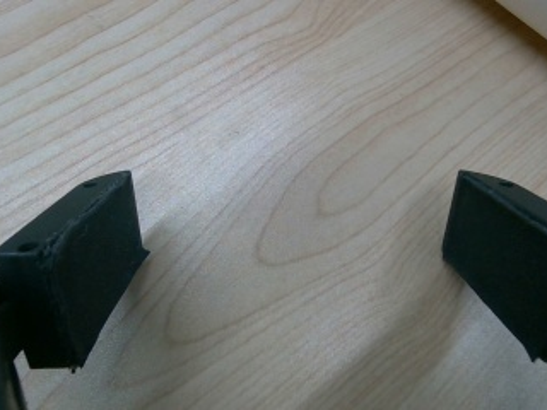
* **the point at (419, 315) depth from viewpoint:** 3.9 inches
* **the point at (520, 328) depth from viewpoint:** 2.8 inches
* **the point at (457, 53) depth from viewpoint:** 5.2 inches
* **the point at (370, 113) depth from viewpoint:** 4.8 inches
